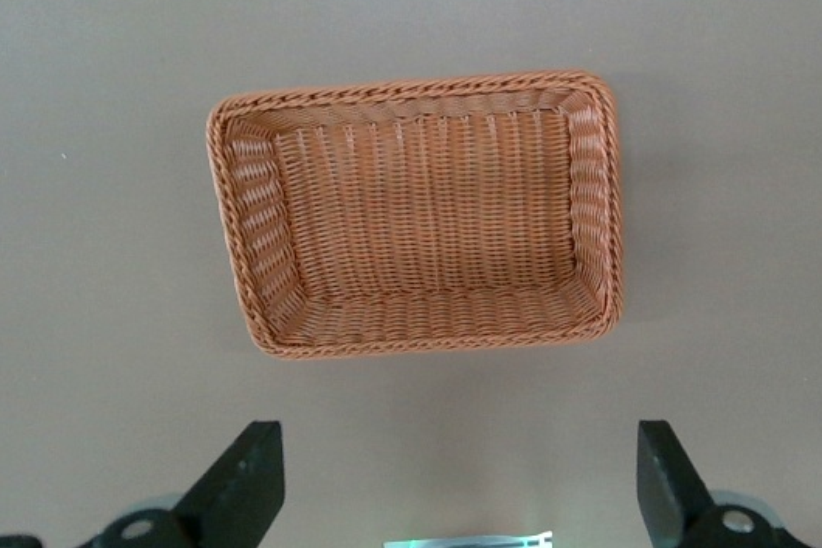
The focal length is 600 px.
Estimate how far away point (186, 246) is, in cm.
58.7
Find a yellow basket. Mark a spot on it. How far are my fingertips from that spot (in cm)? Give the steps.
Where the fingertips would meet: pixel (461, 434), depth ≈ 16.4 cm
Yellow basket: pixel (441, 215), depth ≈ 57.9 cm
Ahead = object depth - fingertip depth = 57.9 - 16.4 = 41.5 cm
Right of the fingertips ≈ -4.6 cm
Down from the fingertips ≈ -5.5 cm
Straight-line distance = √(ahead² + right² + down²) = √(41.5² + (-4.6)² + (-5.5)²) = 42.1 cm
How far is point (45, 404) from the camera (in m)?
0.631
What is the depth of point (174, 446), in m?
0.646
